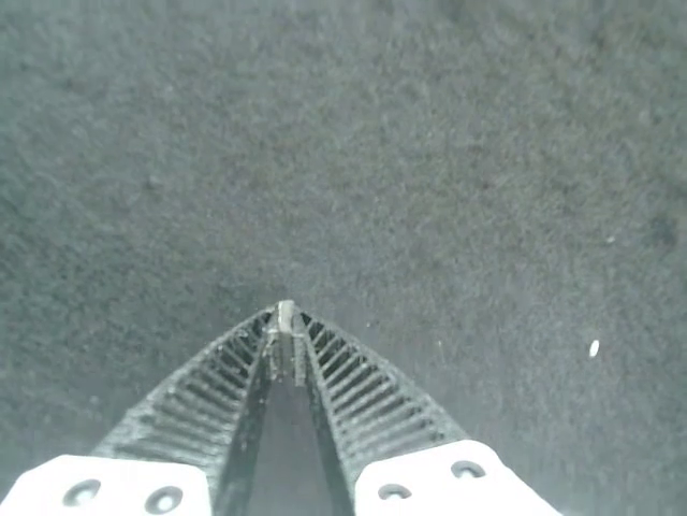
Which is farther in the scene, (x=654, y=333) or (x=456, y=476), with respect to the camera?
(x=654, y=333)

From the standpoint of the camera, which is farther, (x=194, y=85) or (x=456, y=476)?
(x=194, y=85)

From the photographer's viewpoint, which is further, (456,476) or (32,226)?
(32,226)

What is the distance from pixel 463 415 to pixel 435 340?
21 mm

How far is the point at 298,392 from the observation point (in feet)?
0.398

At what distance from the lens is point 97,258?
11.7 cm

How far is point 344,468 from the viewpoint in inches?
3.07

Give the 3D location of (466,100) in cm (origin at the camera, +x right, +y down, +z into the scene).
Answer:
(3.3, -3.7, 12.1)

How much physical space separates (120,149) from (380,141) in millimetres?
62

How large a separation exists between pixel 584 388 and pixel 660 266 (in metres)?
0.038

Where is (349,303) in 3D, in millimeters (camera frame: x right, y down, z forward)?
(4, 13, 121)

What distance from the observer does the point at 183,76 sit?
0.116 metres

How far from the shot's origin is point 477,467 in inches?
2.97

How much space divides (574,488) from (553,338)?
4.0cm

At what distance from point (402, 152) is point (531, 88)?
37mm

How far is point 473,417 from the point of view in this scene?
4.91 inches

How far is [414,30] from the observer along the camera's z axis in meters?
0.120

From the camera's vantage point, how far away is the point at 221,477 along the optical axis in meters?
0.075

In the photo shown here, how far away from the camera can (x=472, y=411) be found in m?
0.125

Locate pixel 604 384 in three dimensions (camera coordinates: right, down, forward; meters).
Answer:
(0.070, 0.034, 0.127)
